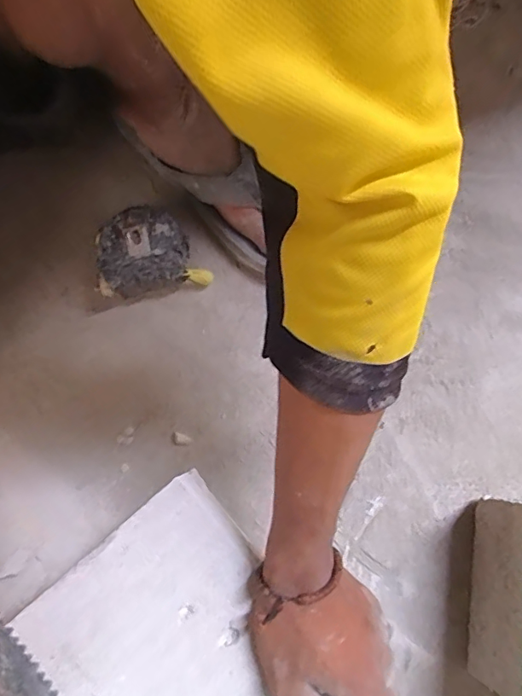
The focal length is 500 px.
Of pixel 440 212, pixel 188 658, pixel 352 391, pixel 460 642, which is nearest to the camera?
pixel 440 212

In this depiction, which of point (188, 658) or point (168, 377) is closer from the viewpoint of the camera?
point (188, 658)

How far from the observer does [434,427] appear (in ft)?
1.509

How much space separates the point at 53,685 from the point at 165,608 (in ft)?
0.273

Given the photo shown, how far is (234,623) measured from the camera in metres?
0.335

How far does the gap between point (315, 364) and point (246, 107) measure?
128 mm

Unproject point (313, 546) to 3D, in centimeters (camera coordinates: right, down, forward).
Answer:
(3.1, 11.6, 29.4)

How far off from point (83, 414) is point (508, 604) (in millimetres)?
380

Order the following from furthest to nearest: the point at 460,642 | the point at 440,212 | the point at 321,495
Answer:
the point at 460,642, the point at 321,495, the point at 440,212

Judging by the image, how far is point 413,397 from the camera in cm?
46.3

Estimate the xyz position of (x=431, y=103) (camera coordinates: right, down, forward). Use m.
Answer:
(0.063, -0.091, 0.187)

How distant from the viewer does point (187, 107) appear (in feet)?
1.436

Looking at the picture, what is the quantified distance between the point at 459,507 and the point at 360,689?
0.197 metres

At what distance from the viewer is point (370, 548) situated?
0.439m

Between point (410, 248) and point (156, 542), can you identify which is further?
point (156, 542)

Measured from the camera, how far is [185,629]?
334 mm

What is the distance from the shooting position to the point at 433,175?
0.640 feet

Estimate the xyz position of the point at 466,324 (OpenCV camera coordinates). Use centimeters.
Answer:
(20.0, -2.3, 48.7)

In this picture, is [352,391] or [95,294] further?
[95,294]

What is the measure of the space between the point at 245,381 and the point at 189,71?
1.121 ft

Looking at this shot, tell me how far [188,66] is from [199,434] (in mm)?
358

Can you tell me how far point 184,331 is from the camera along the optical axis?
1.595ft

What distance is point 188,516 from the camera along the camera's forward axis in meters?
0.349
